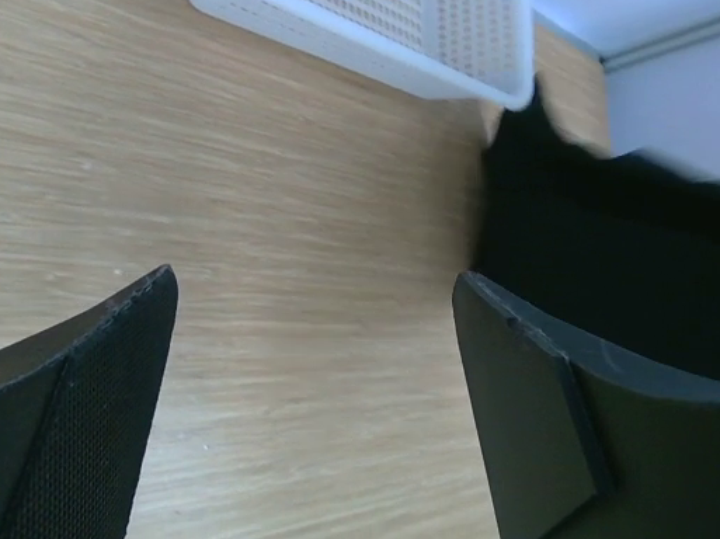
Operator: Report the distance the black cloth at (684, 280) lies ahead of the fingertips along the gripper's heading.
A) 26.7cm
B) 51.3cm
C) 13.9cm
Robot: C) 13.9cm
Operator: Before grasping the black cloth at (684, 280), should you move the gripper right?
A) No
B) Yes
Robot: B) Yes
